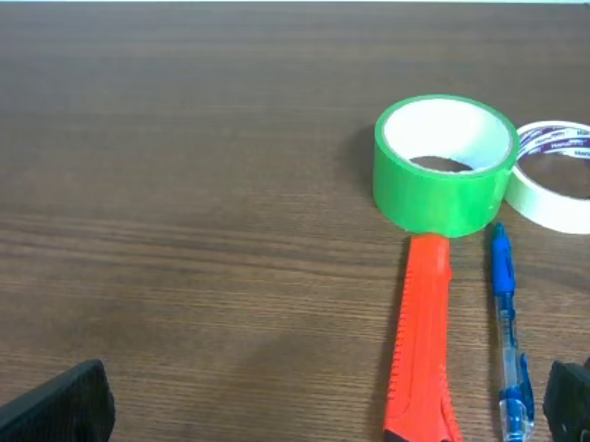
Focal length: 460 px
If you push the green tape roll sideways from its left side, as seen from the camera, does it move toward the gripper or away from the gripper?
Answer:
away from the gripper
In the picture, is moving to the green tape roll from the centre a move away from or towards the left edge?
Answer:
away from
